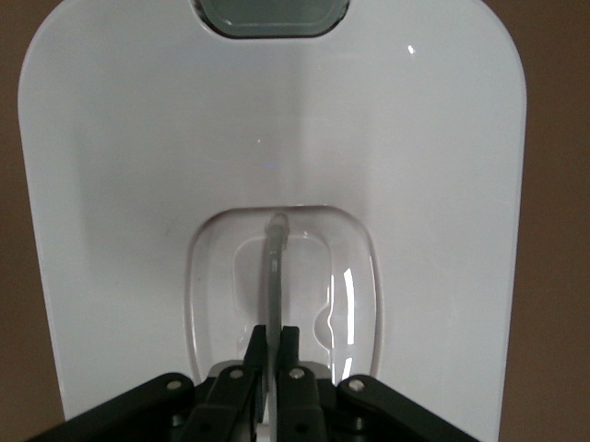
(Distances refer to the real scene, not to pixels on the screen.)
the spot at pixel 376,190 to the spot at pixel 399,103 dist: 1.6 in
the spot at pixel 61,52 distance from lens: 6.0 in
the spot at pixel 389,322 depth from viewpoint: 6.9 in
